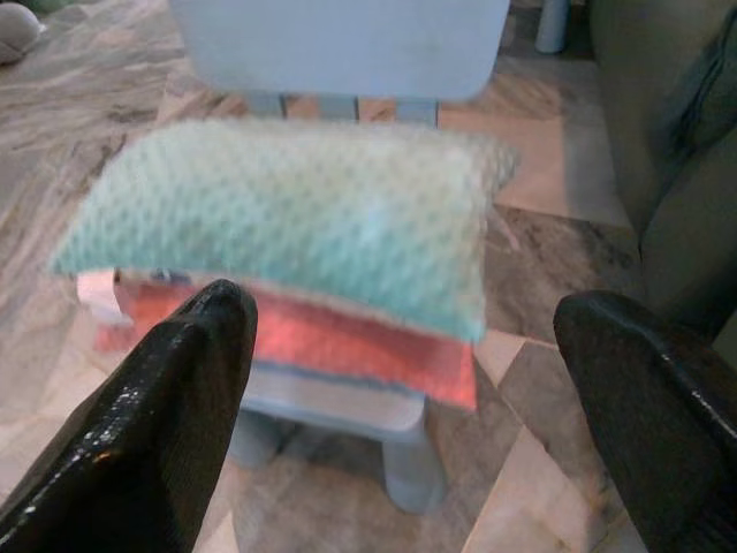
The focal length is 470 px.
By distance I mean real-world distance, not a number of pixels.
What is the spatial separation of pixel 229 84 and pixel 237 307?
20.51 inches

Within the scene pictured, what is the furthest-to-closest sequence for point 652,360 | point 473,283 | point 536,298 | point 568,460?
point 536,298 → point 568,460 → point 473,283 → point 652,360

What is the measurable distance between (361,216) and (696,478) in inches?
12.87

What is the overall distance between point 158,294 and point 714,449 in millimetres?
487

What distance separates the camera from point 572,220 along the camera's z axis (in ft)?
3.19

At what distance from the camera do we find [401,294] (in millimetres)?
364

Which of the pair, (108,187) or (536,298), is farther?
(536,298)

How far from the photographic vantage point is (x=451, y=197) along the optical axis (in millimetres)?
383

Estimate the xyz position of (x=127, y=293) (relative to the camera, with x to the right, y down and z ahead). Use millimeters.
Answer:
(-240, 21, 471)

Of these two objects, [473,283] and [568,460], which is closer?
[473,283]

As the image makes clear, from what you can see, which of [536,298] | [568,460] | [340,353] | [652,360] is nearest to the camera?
[652,360]

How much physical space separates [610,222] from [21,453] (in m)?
1.17

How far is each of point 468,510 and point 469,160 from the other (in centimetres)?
53.0

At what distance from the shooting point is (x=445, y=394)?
0.44m

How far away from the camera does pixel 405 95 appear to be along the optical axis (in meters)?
0.50

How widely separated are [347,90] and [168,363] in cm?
49.1

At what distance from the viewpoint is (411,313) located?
0.36 m

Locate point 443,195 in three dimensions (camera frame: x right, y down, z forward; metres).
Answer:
(0.062, -0.062, 0.384)

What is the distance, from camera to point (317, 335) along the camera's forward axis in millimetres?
444

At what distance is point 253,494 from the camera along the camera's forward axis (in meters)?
0.73

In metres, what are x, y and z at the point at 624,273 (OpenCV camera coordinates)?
(0.486, 0.003, 0.890)

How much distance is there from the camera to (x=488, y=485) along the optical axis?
707mm

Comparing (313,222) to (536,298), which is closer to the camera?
(313,222)
